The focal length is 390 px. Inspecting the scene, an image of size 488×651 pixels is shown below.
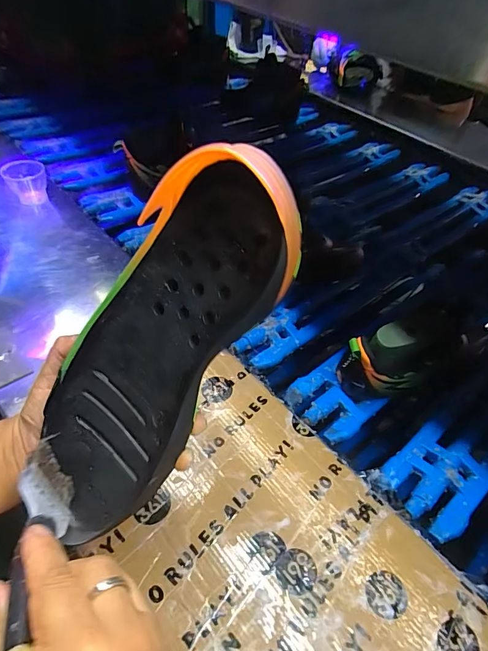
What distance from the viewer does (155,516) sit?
33.4 cm

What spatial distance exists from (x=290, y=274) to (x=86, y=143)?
0.90 m

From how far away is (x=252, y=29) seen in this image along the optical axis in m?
1.35

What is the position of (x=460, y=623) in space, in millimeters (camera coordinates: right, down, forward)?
(173, 239, 286)

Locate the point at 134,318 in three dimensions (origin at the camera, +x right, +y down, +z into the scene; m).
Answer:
(-0.068, -0.003, 0.244)

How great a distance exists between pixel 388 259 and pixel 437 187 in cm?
35.6

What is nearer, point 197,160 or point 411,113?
point 197,160

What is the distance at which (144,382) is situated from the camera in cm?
24.9

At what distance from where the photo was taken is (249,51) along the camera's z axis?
1.45m

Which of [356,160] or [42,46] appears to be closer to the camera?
[356,160]

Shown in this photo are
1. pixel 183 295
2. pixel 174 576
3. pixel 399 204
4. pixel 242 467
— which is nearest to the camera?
pixel 183 295

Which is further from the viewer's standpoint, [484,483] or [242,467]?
[484,483]

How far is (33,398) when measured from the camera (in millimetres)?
268

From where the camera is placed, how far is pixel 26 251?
0.59 m

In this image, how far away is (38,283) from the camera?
0.56 metres

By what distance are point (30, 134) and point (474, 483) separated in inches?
43.90

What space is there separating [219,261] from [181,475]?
231 mm

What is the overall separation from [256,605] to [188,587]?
0.06 meters

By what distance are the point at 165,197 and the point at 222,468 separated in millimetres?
262

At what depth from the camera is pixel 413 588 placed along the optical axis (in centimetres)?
30.2

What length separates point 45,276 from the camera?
56.1 cm

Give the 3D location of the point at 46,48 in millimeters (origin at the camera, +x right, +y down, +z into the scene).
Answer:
(-548, -765, 1165)

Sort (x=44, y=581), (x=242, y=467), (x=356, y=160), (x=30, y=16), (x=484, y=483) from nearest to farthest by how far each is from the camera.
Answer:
(x=44, y=581) < (x=242, y=467) < (x=484, y=483) < (x=356, y=160) < (x=30, y=16)
